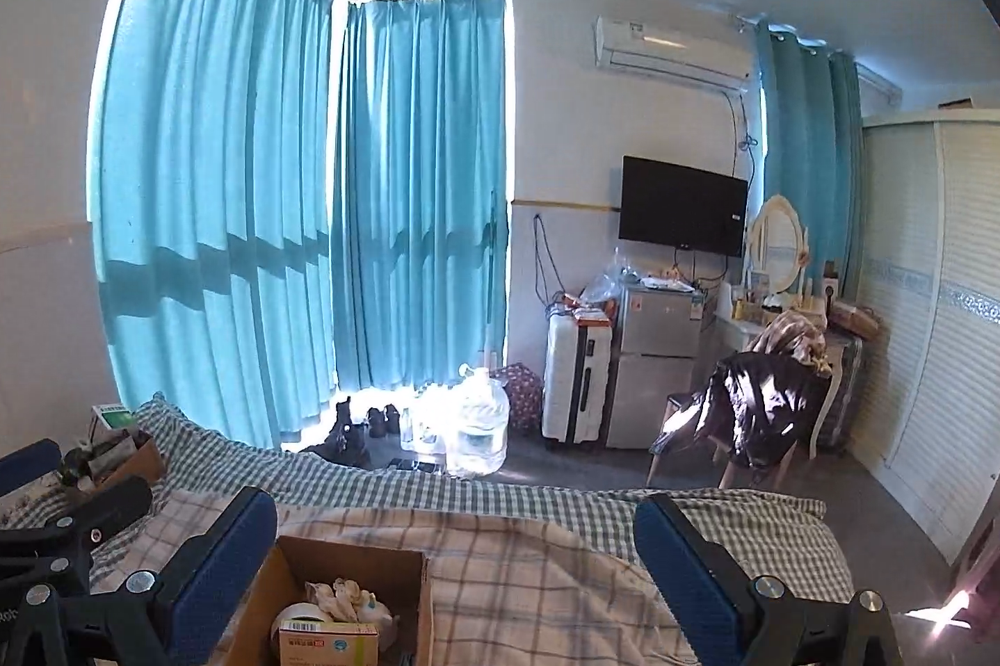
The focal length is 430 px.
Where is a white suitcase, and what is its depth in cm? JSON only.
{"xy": [579, 351], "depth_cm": 184.6}
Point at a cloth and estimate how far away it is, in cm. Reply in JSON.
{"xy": [208, 122], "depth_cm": 106.1}
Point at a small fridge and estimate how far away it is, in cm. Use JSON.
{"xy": [660, 323], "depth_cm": 179.2}
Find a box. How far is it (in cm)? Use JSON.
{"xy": [312, 649], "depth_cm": 35.0}
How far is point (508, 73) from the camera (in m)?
1.89
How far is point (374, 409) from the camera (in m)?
2.24
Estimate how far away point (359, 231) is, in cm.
227.5
